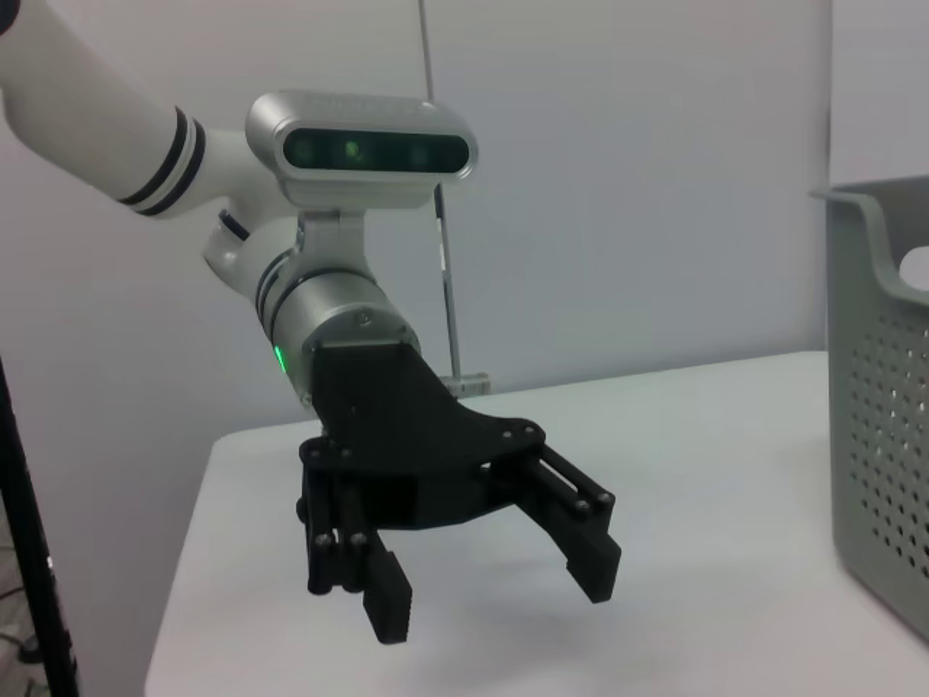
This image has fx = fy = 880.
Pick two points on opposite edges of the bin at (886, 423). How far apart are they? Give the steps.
Physical size ≈ 20.9 cm
Edge pixels: (870, 183), (870, 591)
Size in the image = 591 − 183 = 408 px
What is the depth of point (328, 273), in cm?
44.9
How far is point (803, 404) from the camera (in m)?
0.73
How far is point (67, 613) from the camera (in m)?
0.87
